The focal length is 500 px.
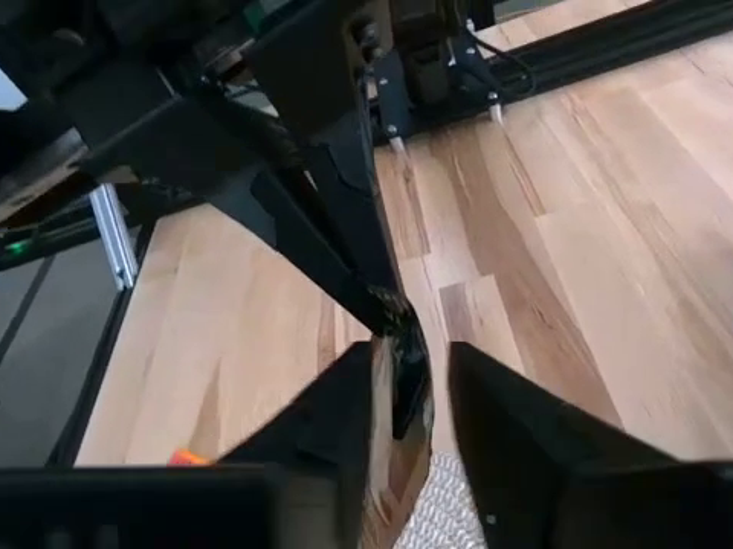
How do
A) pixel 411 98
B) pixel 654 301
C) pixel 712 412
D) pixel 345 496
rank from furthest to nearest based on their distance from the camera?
pixel 411 98 > pixel 654 301 > pixel 712 412 > pixel 345 496

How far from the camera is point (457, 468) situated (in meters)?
0.291

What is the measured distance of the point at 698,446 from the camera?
0.261 meters

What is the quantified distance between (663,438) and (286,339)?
0.891ft

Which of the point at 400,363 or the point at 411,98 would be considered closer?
the point at 400,363

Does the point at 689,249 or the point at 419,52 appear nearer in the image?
the point at 689,249

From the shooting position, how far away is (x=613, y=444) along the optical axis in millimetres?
61

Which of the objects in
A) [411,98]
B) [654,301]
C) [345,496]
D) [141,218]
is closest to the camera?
[345,496]

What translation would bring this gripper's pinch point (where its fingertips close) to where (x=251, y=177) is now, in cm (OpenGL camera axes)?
(-3.9, 4.1, -0.7)

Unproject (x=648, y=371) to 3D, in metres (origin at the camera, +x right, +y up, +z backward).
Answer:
(0.171, -0.059, -0.295)

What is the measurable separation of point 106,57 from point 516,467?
0.112 metres

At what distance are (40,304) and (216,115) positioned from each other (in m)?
2.419

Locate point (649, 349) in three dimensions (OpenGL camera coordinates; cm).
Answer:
(17.6, -4.7, -30.3)

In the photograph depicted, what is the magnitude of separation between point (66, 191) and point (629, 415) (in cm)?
29.7

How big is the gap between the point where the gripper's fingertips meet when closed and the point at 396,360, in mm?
13

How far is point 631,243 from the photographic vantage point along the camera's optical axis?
358mm

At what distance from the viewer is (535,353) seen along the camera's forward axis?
327 mm

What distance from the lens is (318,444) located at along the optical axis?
6.2 centimetres

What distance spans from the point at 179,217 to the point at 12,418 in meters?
1.586

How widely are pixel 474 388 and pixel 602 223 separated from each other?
1.121 feet

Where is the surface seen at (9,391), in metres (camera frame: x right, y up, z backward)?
(-1.302, -0.427, -1.795)

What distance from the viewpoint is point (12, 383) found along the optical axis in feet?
5.954

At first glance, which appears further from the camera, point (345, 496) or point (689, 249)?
point (689, 249)

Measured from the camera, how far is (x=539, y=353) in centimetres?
32.7

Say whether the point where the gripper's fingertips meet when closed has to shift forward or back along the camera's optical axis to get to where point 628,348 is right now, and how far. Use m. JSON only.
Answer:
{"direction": "forward", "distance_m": 0.200}

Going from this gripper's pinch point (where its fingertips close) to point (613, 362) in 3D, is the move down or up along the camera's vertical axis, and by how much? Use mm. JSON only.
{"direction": "down", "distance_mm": 37}

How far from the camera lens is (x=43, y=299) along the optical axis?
2120 mm
